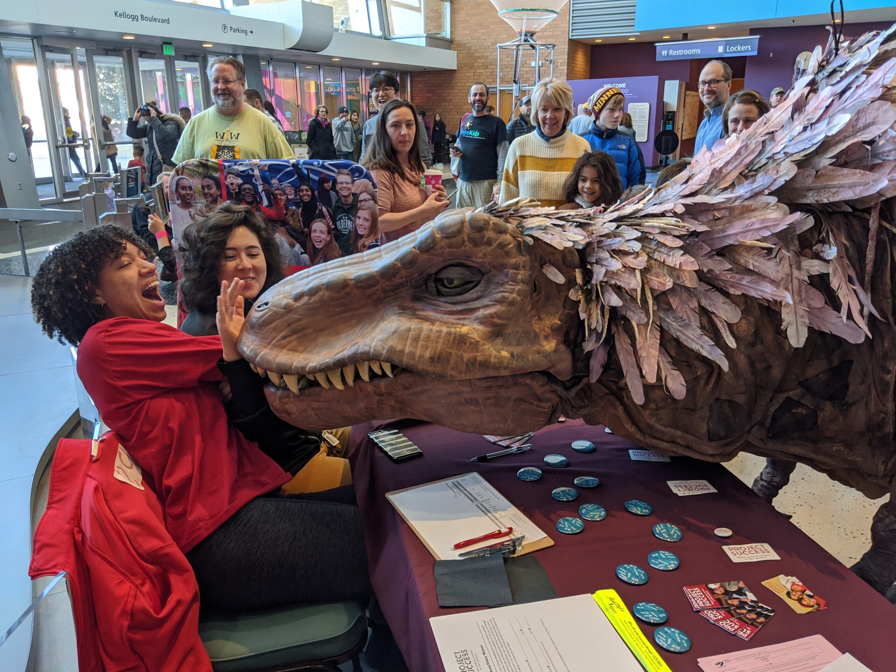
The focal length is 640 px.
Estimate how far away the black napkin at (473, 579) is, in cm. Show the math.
Edges: (434, 578), (507, 578)
Actual size parallel to the image plane ≈ 15.2 cm
Size in the image = 507 − 434 = 73 px
Distance from the camera = focal length × actual size / size in the image = 640 × 15.2 / 73 = 133.3 cm
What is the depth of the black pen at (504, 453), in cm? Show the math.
Edges: (470, 460), (531, 446)
Actual size parallel to the image plane ≈ 18.7 cm
Size in the image = √((531 − 470)² + (460 − 446)²) = 63 px
Distance from the camera = focal length × actual size / size in the image = 640 × 18.7 / 63 = 190.0 cm
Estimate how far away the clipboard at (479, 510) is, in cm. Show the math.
Edges: (386, 494), (552, 544)
Actual size parallel to the image plane ≈ 41.3 cm
Size in the image = √((552 − 386)² + (544 − 494)²) = 173 px
Distance from the camera = focal length × actual size / size in the image = 640 × 41.3 / 173 = 152.8 cm
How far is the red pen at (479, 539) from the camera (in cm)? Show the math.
Edges: (453, 546), (513, 529)
Actual size parallel to the image plane ≈ 14.3 cm
Size in the image = √((513 − 453)² + (546 − 529)²) = 62 px
Distance from the camera = focal length × actual size / size in the image = 640 × 14.3 / 62 = 147.6 cm
